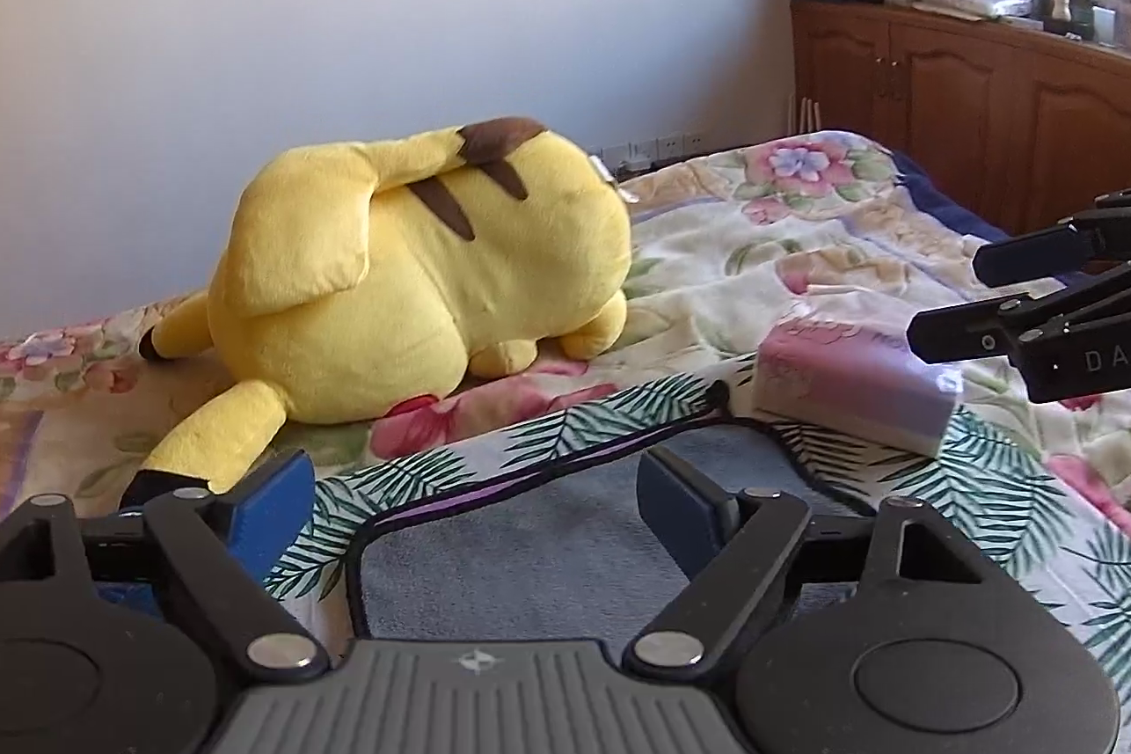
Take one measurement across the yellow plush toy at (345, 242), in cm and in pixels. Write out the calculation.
True size ≈ 22.4 cm
Edge pixels: (311, 147), (403, 400)
Apparent size = √((403 − 311)² + (400 − 147)²) = 269 px
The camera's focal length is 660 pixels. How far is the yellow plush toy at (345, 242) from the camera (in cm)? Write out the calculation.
Depth = focal length × true size ÷ apparent size = 660 × 22.4 ÷ 269 = 55.0 cm
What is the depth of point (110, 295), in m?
1.481
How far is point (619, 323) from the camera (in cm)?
61.6
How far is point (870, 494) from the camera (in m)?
0.360
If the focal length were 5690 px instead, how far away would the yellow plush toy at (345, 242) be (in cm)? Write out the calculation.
Depth = focal length × true size ÷ apparent size = 5690 × 22.4 ÷ 269 = 473.8 cm
